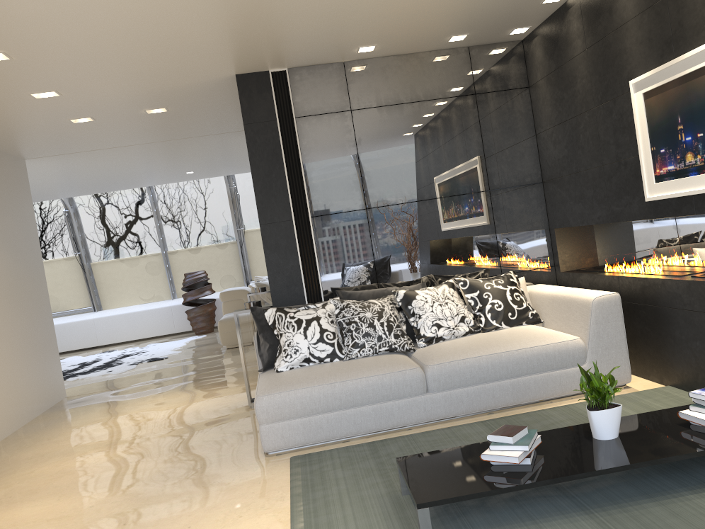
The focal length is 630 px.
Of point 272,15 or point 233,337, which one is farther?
point 233,337

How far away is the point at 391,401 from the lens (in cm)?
421

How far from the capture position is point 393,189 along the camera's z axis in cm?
560

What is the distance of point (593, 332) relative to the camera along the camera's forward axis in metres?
4.37

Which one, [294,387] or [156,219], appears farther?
[156,219]

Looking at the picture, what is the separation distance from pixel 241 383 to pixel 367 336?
2.58 m

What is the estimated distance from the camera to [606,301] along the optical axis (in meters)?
4.38

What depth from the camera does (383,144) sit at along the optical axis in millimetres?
5584

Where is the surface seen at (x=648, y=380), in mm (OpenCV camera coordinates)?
(2142, 839, 4532)

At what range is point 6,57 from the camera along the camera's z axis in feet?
13.9

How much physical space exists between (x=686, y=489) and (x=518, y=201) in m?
3.37

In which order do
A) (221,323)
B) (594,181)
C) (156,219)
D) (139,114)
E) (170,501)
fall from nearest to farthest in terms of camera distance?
(170,501), (594,181), (139,114), (221,323), (156,219)

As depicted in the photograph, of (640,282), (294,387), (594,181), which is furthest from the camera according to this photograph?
(594,181)

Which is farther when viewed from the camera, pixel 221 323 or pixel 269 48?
pixel 221 323

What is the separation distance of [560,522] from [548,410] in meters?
1.59

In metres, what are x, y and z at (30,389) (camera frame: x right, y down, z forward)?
(-3.41, 1.32, 6.65)

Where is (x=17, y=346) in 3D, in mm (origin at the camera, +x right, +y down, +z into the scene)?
(-3467, 850, 6493)

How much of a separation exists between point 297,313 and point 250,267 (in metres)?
8.72

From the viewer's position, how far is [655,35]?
12.7 ft

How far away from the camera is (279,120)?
5.48 meters

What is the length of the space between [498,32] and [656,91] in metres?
1.83

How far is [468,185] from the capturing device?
224 inches

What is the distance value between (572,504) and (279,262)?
334 centimetres
